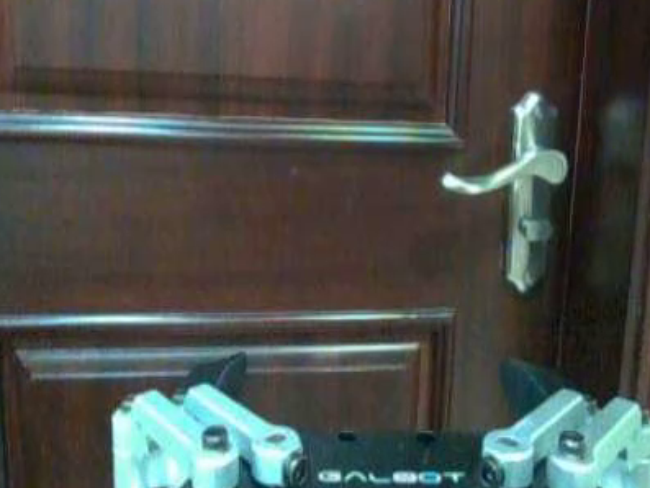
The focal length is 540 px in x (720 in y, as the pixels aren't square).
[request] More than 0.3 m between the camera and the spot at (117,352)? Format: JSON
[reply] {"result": true}
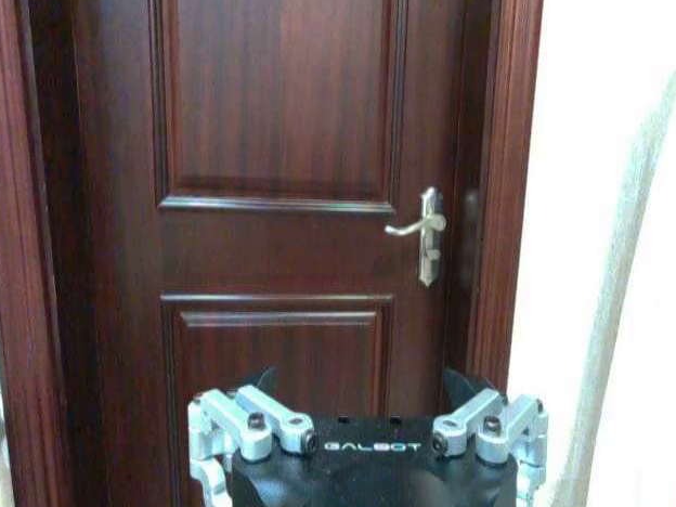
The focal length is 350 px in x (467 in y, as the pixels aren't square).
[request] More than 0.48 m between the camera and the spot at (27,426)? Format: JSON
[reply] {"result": true}
